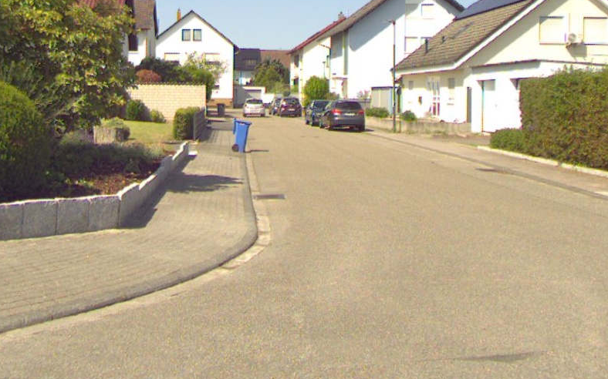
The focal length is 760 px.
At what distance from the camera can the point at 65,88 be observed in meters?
11.5

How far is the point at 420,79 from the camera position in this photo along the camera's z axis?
4554cm

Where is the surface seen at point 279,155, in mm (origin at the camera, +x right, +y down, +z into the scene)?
(-659, -845, 19603)

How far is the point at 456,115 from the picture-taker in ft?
130

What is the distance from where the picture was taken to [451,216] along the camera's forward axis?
34.2 feet

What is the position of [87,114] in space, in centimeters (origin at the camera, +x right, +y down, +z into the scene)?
(-372, -122, 1268)

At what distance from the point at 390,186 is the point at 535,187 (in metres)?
2.72

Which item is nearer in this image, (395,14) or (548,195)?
(548,195)

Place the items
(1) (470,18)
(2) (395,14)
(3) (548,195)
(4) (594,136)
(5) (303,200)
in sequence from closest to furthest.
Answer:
(5) (303,200)
(3) (548,195)
(4) (594,136)
(1) (470,18)
(2) (395,14)

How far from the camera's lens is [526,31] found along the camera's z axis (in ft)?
128

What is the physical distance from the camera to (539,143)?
67.3 feet

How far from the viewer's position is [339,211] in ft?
35.4

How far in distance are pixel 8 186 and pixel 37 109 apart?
241cm

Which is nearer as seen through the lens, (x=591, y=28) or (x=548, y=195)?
(x=548, y=195)

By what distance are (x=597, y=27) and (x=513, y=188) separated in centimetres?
2848

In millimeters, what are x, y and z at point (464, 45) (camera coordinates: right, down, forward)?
(7594, -6757, 38385)

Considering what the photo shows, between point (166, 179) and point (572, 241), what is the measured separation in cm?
663

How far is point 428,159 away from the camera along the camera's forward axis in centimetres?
1934

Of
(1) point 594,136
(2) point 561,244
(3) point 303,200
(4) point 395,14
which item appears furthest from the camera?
(4) point 395,14

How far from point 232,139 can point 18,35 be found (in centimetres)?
1045

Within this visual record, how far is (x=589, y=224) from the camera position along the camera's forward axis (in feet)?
33.7

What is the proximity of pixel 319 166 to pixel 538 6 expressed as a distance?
86.0 ft

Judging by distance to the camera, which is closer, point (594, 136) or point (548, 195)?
point (548, 195)
